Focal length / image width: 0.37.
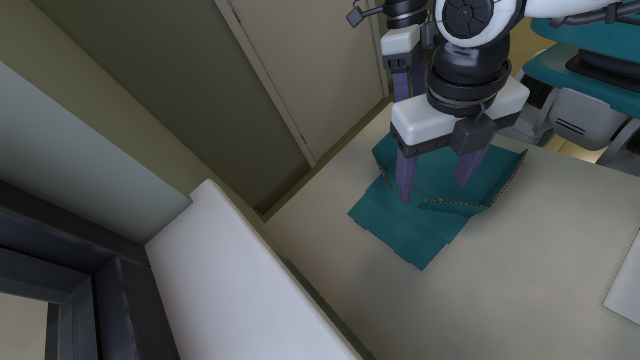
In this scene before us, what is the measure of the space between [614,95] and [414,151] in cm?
51.0

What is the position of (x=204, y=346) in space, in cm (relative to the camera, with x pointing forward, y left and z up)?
(24.4, 11.1, -16.0)

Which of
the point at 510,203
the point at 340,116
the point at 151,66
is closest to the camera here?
the point at 510,203

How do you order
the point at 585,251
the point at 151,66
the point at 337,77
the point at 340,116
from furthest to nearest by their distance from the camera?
the point at 340,116, the point at 337,77, the point at 151,66, the point at 585,251

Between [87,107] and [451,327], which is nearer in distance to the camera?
[87,107]

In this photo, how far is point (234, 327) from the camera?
9.65 inches

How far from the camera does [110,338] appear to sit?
0.226 m

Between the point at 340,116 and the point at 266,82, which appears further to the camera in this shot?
the point at 340,116

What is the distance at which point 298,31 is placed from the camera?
1.347 m

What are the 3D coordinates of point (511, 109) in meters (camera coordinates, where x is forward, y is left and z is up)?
(0.264, -0.199, 0.073)

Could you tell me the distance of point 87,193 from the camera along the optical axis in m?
0.289

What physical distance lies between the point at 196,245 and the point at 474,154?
38.3cm

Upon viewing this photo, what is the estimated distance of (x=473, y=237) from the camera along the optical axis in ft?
1.425

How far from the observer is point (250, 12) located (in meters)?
1.160

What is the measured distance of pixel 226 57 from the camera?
1.177 meters

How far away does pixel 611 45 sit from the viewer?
39.5 centimetres

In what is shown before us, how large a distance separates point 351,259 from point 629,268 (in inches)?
15.24

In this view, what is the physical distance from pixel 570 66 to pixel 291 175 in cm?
144.7

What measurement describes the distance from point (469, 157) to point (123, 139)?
467 mm

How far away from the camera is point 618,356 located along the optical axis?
30.3 cm

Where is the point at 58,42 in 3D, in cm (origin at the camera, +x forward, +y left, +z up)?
(55.2, 57.0, 30.0)

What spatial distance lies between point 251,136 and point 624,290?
1.420m

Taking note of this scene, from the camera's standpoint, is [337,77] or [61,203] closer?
[61,203]
